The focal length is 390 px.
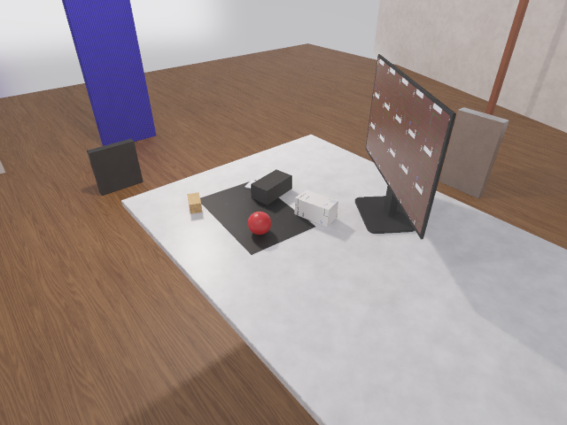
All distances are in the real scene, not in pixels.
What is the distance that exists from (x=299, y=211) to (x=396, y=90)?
1.634ft

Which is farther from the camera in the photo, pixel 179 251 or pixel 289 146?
pixel 289 146

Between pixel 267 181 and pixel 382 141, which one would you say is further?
pixel 267 181

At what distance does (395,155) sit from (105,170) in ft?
6.934

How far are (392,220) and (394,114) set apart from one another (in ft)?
1.170

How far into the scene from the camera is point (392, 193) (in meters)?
1.277

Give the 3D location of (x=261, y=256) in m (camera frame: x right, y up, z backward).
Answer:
(-0.067, -0.135, -1.200)

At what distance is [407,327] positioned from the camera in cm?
97.9

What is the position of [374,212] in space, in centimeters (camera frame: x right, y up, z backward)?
(32.3, 0.2, -138.4)

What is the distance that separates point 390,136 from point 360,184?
321 millimetres

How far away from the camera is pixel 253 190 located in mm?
1443

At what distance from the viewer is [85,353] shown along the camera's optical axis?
65.73 inches

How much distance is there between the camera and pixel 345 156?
1772 millimetres

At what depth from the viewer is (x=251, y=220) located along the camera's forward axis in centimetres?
125.2

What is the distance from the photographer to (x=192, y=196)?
55.39 inches

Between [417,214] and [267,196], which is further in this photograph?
[267,196]

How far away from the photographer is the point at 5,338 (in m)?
1.732

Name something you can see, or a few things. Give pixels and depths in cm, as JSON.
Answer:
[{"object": "monitor", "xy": [404, 151], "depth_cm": 116.4}, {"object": "box", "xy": [271, 187], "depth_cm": 141.8}, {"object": "block", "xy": [194, 203], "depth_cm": 136.8}]
